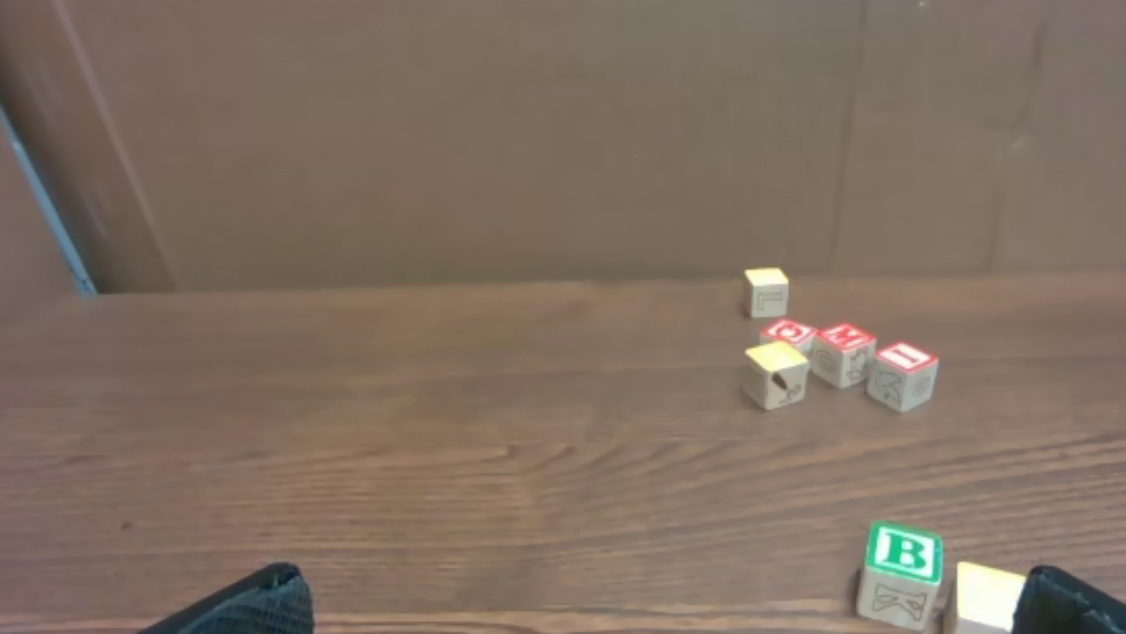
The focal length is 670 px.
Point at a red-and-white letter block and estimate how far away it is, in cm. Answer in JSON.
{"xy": [845, 344], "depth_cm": 43.3}
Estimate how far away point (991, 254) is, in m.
0.606
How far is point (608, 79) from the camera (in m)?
0.539
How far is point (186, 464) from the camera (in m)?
0.394
